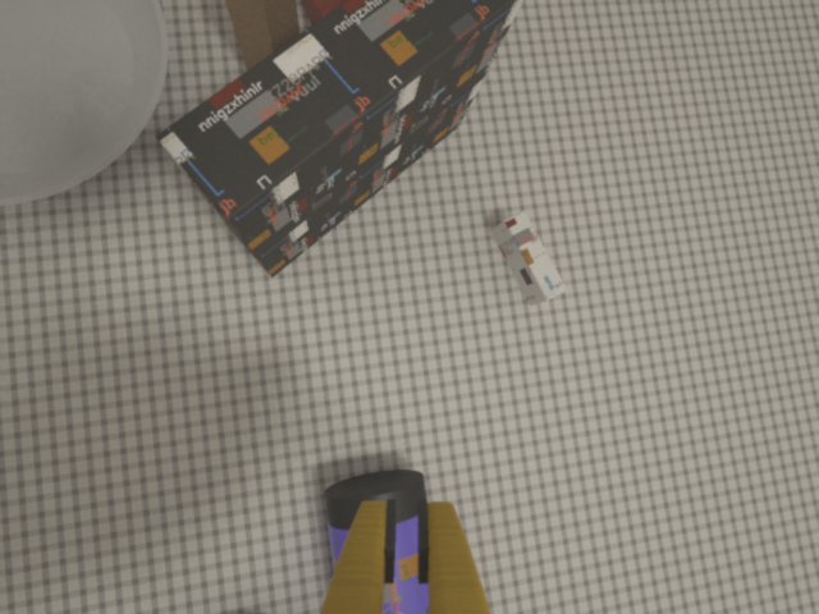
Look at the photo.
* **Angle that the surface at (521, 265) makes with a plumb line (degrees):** 1
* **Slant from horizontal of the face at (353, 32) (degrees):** 0
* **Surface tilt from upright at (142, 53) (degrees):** 53
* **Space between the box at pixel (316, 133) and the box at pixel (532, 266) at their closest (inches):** 2.5
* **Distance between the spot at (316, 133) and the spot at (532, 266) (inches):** 6.2
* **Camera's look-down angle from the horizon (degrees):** 80
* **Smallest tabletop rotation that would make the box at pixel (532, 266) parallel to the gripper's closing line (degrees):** 61
